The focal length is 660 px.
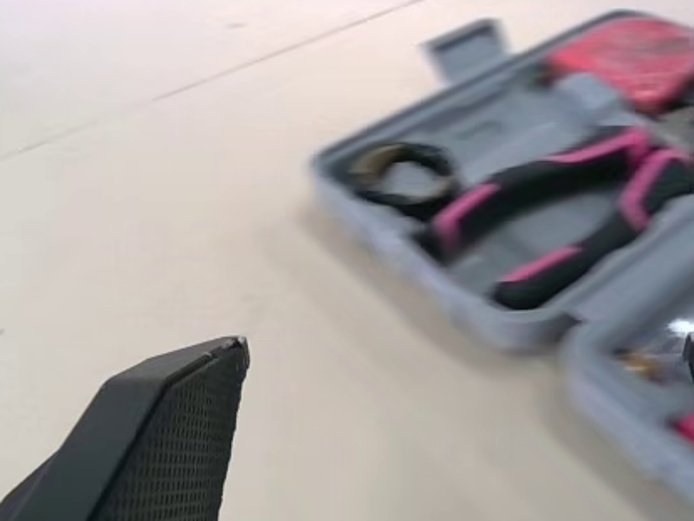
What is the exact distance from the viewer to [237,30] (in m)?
0.41

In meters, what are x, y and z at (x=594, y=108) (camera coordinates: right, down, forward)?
(0.102, -0.063, 0.269)

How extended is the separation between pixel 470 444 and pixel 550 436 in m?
0.02

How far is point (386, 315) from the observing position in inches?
8.41

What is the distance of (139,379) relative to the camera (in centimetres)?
7.8

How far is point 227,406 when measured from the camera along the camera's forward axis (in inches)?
3.76

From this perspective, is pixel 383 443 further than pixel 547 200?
No

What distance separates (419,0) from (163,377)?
1.234ft

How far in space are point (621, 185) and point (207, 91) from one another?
8.39 inches

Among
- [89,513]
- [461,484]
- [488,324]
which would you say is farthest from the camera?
[488,324]

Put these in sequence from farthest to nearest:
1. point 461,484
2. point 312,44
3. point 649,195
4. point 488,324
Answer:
1. point 312,44
2. point 649,195
3. point 488,324
4. point 461,484

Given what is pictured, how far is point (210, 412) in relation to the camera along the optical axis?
0.289 feet

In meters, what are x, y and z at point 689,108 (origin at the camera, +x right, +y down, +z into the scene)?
(0.137, -0.062, 0.256)

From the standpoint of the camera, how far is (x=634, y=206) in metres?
0.21

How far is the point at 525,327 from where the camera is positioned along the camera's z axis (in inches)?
7.24

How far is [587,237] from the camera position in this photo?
20.7cm

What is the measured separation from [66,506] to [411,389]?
0.449 ft

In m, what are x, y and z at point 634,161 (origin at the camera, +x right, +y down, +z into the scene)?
(0.106, -0.037, 0.236)

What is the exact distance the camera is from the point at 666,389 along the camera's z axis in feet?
0.54

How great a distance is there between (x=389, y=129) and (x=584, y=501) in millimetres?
163

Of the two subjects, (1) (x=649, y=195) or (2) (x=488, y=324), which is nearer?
(2) (x=488, y=324)

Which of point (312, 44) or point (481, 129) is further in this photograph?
point (312, 44)

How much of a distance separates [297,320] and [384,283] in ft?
0.10
